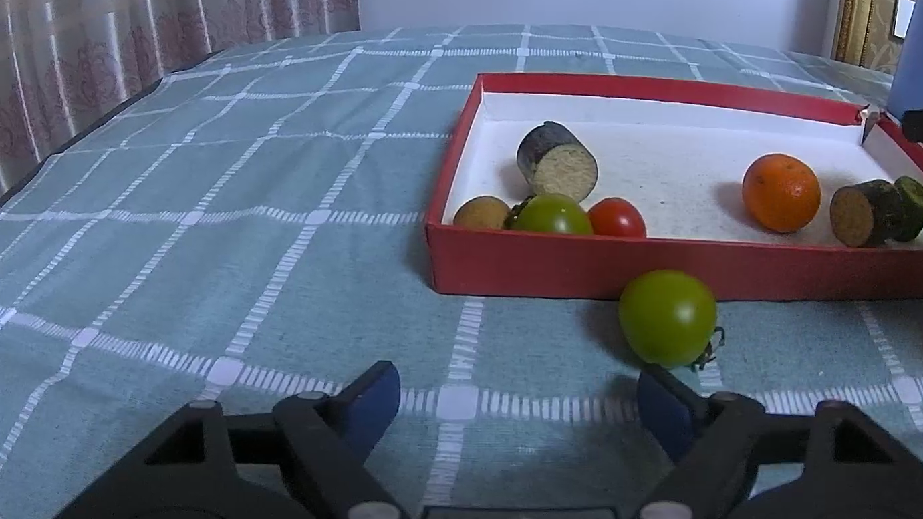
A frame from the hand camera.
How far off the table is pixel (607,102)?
approx. 1.7 cm
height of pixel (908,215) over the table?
approx. 2.0 cm
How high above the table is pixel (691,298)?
approx. 2.7 cm
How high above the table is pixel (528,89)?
approx. 2.3 cm
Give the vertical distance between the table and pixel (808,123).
approx. 1.7 cm
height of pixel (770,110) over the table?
approx. 2.2 cm
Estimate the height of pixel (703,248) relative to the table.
approx. 2.9 cm
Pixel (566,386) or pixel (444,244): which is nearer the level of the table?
pixel (566,386)
